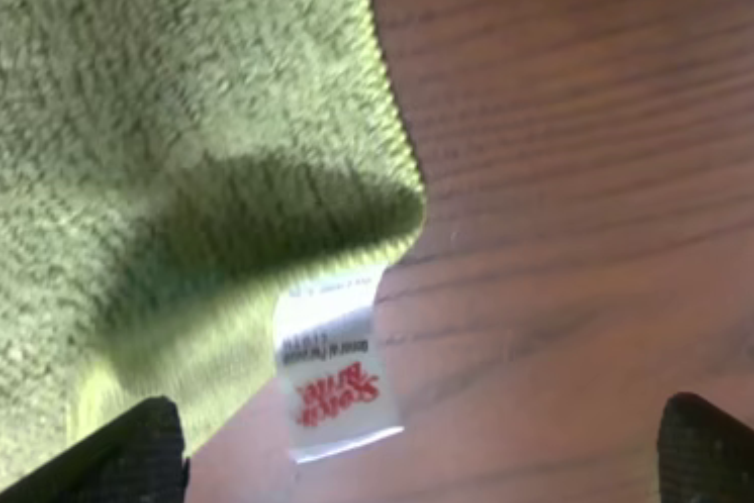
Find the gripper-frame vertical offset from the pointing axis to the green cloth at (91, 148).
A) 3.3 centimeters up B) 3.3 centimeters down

A

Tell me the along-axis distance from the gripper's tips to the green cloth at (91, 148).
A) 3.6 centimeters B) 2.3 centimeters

A

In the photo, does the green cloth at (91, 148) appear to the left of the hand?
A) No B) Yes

B

